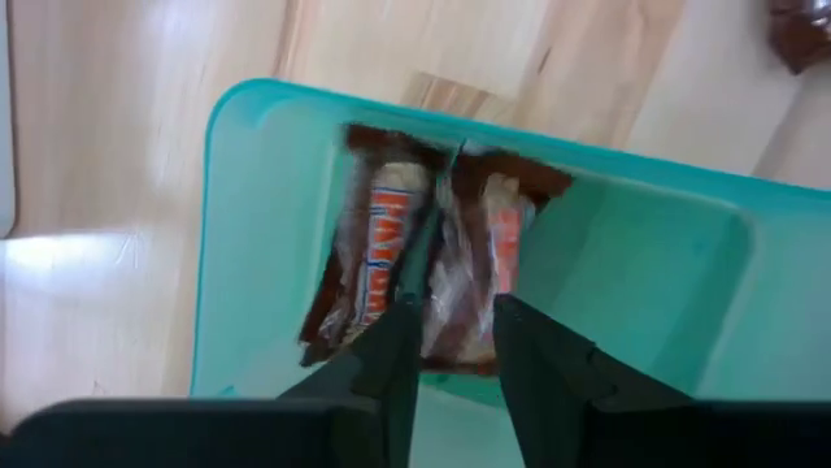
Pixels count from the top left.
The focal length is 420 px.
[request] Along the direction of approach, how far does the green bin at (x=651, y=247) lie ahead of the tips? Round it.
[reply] approx. 5 centimetres
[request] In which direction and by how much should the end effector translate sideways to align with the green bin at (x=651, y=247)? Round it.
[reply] 8 centimetres to the right
